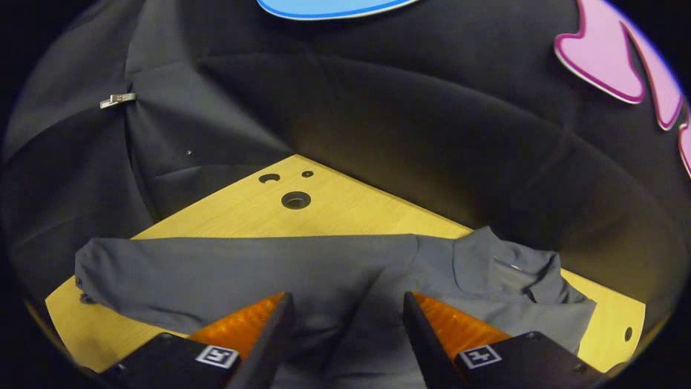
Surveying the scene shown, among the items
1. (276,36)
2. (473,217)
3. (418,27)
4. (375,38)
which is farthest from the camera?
(473,217)

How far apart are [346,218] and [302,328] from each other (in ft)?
0.73

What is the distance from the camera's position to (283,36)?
29.0 cm

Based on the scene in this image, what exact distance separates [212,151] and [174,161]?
0.15m

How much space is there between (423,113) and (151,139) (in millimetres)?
738

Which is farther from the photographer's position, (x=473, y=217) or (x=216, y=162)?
(x=216, y=162)

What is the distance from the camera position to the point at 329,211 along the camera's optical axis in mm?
414

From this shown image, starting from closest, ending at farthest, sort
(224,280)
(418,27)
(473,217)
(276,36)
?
(418,27) < (224,280) < (276,36) < (473,217)

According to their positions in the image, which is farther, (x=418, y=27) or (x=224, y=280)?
(x=224, y=280)

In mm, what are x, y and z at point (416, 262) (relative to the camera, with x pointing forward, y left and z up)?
(311, -100, -108)

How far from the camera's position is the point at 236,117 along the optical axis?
0.55 m

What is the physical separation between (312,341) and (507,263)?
0.32 metres

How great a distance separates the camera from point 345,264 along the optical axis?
0.30m

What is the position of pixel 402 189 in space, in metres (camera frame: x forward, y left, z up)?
(0.436, -0.107, 0.010)

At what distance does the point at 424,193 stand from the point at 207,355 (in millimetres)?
404

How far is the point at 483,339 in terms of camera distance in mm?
73

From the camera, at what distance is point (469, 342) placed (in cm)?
7.4

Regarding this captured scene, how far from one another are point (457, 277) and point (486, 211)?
136 millimetres

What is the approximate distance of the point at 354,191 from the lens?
0.47 m

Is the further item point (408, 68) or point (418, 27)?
point (408, 68)

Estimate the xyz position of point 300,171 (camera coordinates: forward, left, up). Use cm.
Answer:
(52.0, 9.9, 5.9)

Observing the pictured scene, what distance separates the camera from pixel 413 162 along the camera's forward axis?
1.188 ft

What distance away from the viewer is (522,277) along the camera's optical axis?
28.2cm
